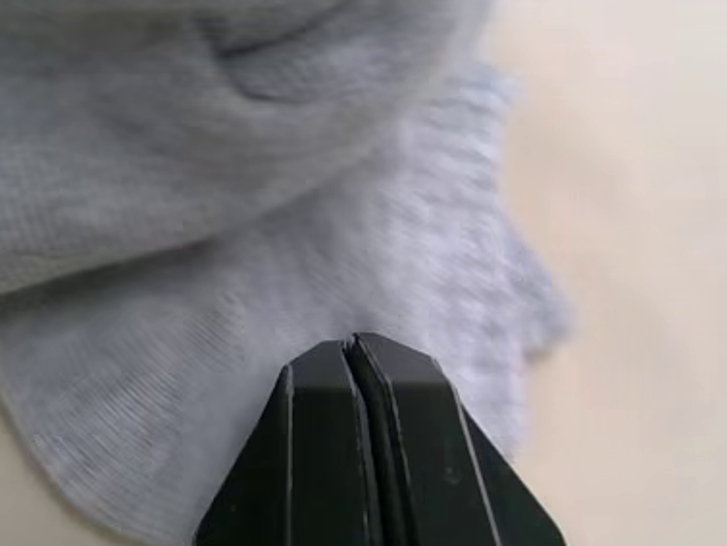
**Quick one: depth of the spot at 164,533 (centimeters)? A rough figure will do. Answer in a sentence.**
The camera sees the spot at 164,533 at a depth of 8 centimeters.

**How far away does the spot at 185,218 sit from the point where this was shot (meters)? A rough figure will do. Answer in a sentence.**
In this image, the depth of the spot at 185,218 is roughly 0.08 meters.

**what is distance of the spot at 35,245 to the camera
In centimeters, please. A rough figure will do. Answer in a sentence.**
The camera sees the spot at 35,245 at a depth of 7 centimeters.

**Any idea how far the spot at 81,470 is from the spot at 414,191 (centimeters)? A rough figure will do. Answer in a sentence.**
The distance of the spot at 81,470 from the spot at 414,191 is about 6 centimeters.

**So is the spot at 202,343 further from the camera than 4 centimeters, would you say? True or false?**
True

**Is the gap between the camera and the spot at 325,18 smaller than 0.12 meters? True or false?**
True

